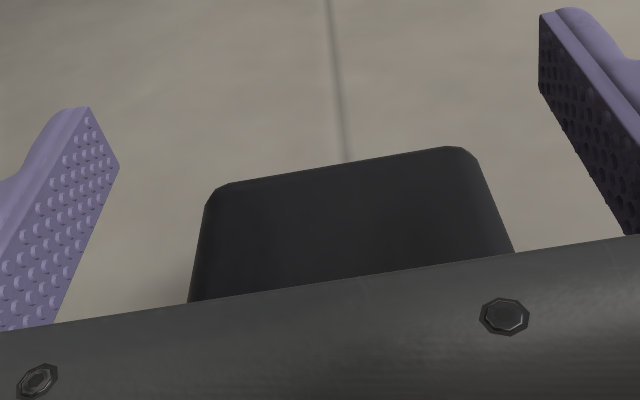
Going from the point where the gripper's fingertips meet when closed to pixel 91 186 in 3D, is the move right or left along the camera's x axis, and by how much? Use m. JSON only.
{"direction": "left", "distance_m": 0.053}

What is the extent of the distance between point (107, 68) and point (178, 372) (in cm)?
53.8

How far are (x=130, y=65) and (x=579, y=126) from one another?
493 mm

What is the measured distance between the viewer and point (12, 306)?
11.0 cm

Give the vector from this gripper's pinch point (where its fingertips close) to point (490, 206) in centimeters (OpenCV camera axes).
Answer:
(5.9, 2.8, 5.1)

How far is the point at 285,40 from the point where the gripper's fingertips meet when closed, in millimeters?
392

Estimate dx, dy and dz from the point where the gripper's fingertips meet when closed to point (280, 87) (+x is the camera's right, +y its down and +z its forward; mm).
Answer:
(-28, -60, 309)

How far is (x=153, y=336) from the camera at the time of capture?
67 mm

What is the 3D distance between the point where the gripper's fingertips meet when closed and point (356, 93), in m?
0.286

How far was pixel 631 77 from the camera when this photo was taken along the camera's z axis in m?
0.108

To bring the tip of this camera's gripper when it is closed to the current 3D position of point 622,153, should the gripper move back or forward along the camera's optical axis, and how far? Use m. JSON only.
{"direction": "back", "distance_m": 0.049}

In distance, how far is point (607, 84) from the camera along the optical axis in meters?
0.109

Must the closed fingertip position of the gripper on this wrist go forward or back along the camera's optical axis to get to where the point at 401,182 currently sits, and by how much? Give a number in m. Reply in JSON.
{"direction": "forward", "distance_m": 0.065}

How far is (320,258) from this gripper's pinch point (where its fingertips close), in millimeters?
62

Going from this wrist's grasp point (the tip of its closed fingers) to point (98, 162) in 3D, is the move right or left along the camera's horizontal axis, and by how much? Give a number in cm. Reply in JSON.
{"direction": "left", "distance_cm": 5.4}

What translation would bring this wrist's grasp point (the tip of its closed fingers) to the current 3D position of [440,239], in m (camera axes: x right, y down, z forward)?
(0.040, 0.038, 0.039)

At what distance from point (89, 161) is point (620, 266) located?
0.123m

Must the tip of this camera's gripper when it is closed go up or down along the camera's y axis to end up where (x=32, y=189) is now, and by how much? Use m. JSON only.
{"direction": "down", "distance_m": 0.024}

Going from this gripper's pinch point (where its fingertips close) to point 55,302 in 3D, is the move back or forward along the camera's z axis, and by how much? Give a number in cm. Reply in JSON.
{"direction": "back", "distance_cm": 2.9}

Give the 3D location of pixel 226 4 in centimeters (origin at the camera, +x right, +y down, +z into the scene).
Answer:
(-9.7, -20.2, 62.2)
